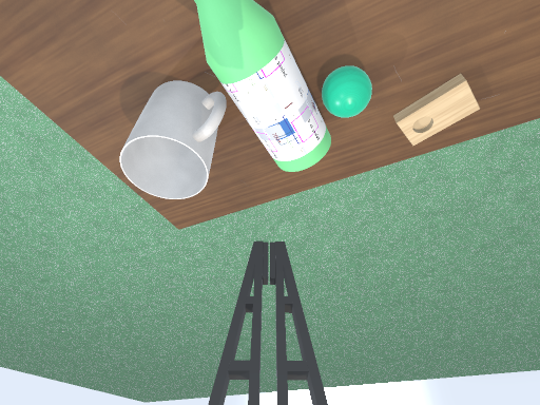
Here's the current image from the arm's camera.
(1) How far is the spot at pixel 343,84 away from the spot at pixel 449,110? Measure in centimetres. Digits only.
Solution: 11.7
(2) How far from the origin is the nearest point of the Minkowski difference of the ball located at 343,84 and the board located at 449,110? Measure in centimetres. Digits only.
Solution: 4.7
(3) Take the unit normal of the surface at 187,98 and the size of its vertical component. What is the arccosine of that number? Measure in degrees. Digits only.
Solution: 89
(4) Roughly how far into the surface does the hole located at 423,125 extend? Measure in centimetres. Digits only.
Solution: 0.6
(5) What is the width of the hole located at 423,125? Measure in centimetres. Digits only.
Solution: 1.9
